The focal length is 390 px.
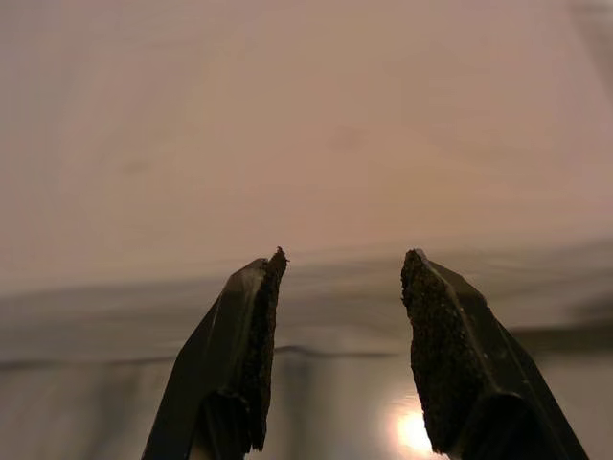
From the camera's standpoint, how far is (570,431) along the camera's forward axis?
6.2 centimetres

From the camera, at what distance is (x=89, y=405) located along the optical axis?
2.601 ft

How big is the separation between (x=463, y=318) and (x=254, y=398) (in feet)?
0.141

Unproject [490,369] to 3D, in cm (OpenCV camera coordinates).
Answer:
(3.2, 2.5, 6.7)

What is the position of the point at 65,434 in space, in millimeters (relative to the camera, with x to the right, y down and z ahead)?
(-482, 421, 782)

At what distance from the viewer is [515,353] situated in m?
0.071

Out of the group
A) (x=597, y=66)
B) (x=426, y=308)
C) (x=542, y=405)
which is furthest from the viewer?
(x=597, y=66)

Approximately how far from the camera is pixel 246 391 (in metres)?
0.071

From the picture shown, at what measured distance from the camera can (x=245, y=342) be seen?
74 mm

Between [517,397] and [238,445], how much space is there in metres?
0.049

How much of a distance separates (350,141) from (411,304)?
0.265 m

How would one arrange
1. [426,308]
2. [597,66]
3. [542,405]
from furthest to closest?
[597,66]
[426,308]
[542,405]

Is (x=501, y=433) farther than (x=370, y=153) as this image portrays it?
No

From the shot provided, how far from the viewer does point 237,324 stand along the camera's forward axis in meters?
0.075

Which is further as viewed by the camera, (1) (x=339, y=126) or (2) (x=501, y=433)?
(1) (x=339, y=126)

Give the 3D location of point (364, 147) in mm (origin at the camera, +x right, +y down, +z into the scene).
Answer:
(52, -69, 347)

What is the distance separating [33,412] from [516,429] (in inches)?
39.60

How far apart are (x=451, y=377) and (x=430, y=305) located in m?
0.018

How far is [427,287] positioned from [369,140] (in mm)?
273

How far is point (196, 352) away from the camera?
72 mm

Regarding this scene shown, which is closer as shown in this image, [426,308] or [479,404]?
[479,404]

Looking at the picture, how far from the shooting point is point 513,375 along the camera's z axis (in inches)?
2.64

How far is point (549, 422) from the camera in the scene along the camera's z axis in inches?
2.44
